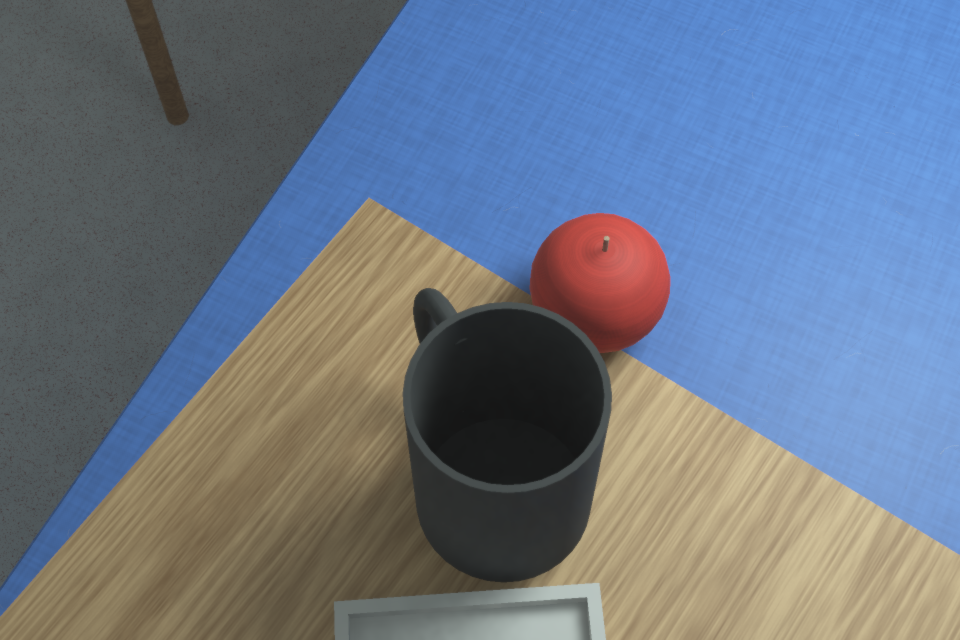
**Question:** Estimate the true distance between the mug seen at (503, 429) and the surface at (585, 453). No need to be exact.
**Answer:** About 5 inches, straight-line.

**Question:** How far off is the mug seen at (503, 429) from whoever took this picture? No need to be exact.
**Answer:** Roughly 25 inches.

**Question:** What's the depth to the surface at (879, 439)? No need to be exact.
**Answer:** 25 inches, roughly.

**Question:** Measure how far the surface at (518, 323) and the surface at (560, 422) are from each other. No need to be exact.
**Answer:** That's roughly 3 inches.

